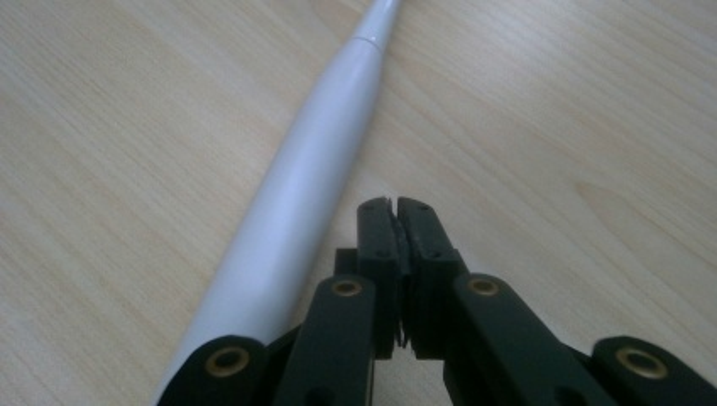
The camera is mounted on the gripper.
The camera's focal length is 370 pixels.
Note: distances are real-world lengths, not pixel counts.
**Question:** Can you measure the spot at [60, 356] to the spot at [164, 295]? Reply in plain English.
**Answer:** Going straight from the spot at [60, 356] to the spot at [164, 295] covers 32 millimetres.

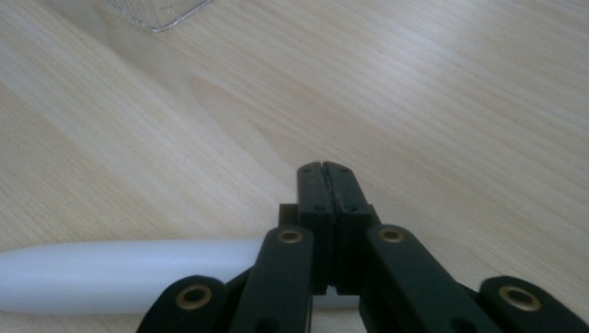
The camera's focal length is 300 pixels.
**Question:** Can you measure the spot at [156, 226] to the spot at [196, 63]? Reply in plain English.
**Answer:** Going straight from the spot at [156, 226] to the spot at [196, 63] covers 96 millimetres.

